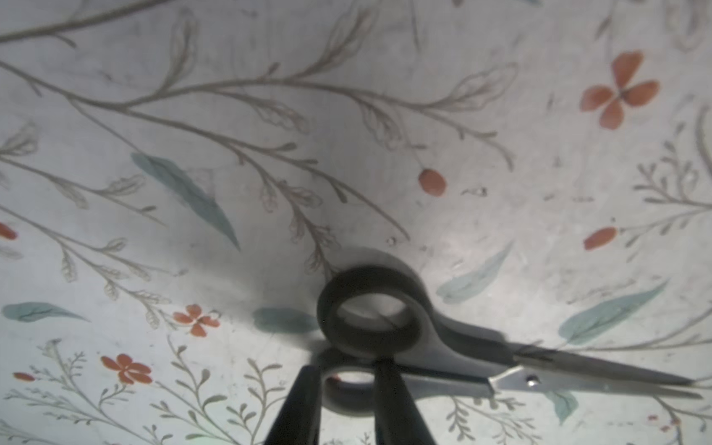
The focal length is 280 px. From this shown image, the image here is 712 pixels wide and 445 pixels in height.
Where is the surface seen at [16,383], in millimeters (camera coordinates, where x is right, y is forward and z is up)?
(-150, 118, -67)

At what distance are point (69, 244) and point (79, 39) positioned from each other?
0.190 ft

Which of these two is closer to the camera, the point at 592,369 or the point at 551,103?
the point at 551,103

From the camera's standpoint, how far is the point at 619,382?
0.341ft

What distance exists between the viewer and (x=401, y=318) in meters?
0.09

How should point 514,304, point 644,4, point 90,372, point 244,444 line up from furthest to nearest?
point 244,444 → point 90,372 → point 514,304 → point 644,4

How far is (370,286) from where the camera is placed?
8.4cm

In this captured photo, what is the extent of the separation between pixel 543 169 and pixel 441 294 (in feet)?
0.14

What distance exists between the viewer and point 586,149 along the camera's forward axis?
69 mm

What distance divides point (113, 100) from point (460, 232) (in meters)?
0.09

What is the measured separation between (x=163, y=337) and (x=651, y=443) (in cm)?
20.4

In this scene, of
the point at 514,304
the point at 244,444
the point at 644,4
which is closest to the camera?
the point at 644,4

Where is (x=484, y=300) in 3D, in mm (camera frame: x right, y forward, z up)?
(40, 91, -23)

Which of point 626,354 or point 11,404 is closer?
point 626,354

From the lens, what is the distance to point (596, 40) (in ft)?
0.19

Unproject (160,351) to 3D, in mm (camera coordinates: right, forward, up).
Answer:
(-76, 106, -47)

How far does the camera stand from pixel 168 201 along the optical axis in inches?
3.00

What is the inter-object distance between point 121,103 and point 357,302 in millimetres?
80

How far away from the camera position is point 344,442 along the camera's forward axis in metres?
0.13

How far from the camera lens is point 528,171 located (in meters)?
0.07

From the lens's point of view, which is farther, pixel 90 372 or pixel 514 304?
pixel 90 372

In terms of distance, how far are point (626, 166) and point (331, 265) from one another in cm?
7.8

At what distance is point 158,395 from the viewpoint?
0.12 m
